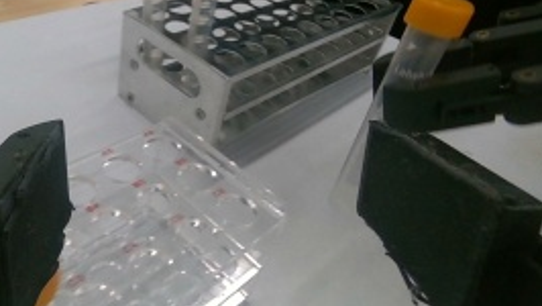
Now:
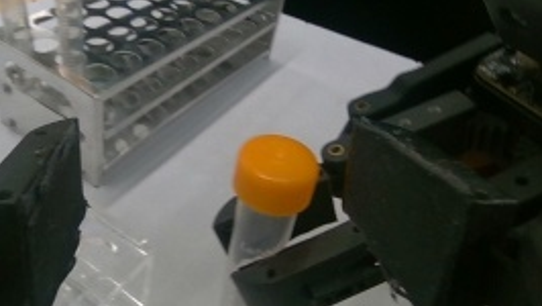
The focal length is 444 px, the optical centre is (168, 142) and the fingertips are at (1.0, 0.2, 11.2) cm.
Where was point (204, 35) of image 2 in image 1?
[324, 38]
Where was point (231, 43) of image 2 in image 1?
[340, 52]
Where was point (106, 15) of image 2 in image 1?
[231, 9]
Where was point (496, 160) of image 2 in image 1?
out of view
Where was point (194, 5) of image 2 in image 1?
[312, 10]
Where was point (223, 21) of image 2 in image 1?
[339, 28]
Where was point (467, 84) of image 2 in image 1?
out of view
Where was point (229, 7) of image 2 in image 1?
[344, 16]
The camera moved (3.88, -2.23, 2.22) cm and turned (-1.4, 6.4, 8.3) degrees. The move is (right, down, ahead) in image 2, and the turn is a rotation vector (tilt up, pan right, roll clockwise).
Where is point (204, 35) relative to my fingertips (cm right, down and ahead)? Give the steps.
In image 1: (324, 38)
Lens distortion: small
With the camera's turn undone = (324, 38) rotated by (1.4, -6.4, -8.3) degrees = (254, 12)
Disparity in x = 254 - 204 = 50 px
Pixels from centre = 254 - 168 = 86 px
Depth = (focal length * move right - pixels from centre * move ahead) / disparity = (444 * 3.88 - 86 * 2.22) / 50 = (1722.72 - 190.92) / 50 = 1531.8 / 50 = 30.6 cm
Right of the camera = (x - centre x) * depth / focal length = (204 - 168) * 30.6 / 444 = 2.5 cm
Down from the camera = (y - centre y) * depth / focal length = (35 - 142) * 30.6 / 444 = -7.4 cm
From the fingertips = (right, down, depth) - fingertips = (2.5, -7.4, 30.6) - (1.0, 0.2, 11.2) = (1.5, -7.6, 19.4) cm
If I closed now, would that point be between the fingertips? no
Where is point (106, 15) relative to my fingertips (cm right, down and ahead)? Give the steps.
In image 1: (231, 9)
Lens distortion: small
With the camera's turn undone = (231, 9) rotated by (1.4, -6.4, -8.3) degrees = (161, -6)
Disparity in x = 161 - 106 = 55 px
Pixels from centre = 161 - 168 = -7 px
Depth = (focal length * move right - pixels from centre * move ahead) / disparity = (444 * 3.88 - (-7) * 2.22) / 55 = (1722.72 - (-15.54)) / 55 = 1738.26 / 55 = 31.6 cm
Right of the camera = (x - centre x) * depth / focal length = (106 - 168) * 31.6 / 444 = -4.4 cm
Down from the camera = (y - centre y) * depth / focal length = (15 - 142) * 31.6 / 444 = -9.0 cm
From the fingertips = (right, down, depth) - fingertips = (-4.4, -9.0, 31.6) - (1.0, 0.2, 11.2) = (-5.4, -9.2, 20.4) cm
If I closed now, would that point be between the fingertips? no
